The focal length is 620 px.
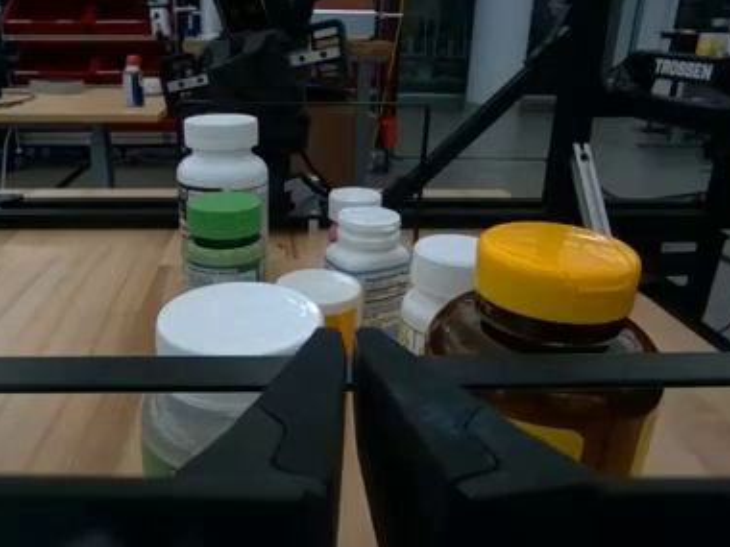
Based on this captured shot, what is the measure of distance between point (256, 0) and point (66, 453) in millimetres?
424

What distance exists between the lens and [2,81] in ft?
9.140

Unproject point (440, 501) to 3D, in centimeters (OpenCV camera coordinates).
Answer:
(0.8, 2.4, 6.6)

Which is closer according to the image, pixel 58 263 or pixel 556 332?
pixel 556 332

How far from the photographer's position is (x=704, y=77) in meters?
0.726

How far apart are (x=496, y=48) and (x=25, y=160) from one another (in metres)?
3.756

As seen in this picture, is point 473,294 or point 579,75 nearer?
point 473,294

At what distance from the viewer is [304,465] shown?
0.061 metres

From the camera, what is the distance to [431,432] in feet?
0.232

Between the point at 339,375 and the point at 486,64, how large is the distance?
558.5 cm

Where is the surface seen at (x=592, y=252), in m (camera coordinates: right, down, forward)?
(0.066, -0.006, 0.190)

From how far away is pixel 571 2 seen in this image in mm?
720

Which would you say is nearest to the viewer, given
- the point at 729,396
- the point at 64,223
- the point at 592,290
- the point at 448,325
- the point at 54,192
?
the point at 592,290

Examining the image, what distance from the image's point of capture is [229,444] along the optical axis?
0.065m

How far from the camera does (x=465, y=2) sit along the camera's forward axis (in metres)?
5.111

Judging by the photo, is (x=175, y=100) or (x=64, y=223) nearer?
(x=175, y=100)

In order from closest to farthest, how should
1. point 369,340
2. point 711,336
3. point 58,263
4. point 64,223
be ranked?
point 369,340
point 711,336
point 58,263
point 64,223

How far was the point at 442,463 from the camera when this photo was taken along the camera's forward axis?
6.5cm

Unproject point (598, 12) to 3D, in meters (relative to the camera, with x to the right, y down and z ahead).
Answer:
(0.259, -0.293, 0.715)

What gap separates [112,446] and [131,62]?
2290 millimetres

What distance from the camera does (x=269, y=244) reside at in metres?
0.709

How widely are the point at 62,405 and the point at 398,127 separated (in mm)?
5152

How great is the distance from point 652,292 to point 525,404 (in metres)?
0.553
